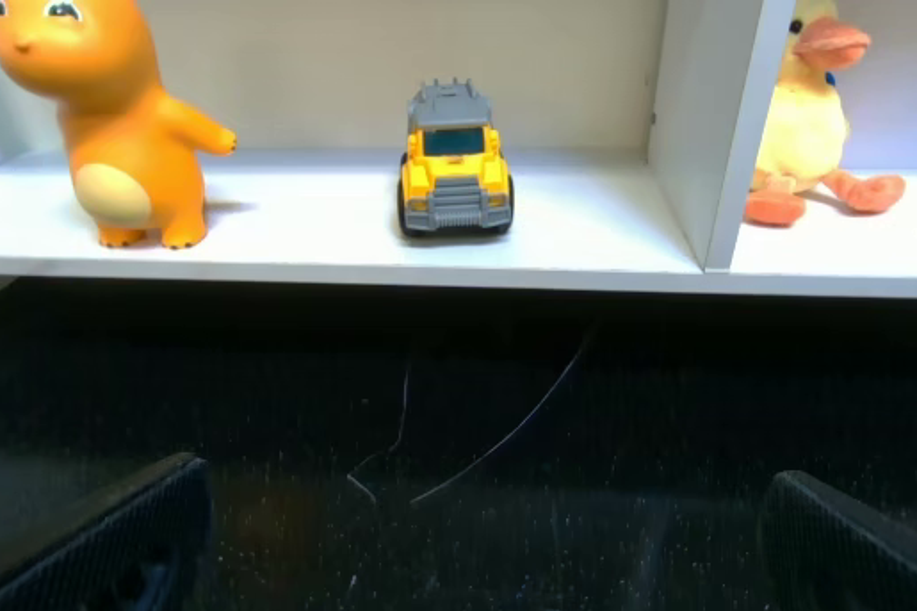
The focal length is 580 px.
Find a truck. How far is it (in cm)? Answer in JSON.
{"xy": [456, 161], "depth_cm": 30.1}
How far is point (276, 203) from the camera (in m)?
0.379
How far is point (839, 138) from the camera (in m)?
0.328
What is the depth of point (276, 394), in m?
0.358
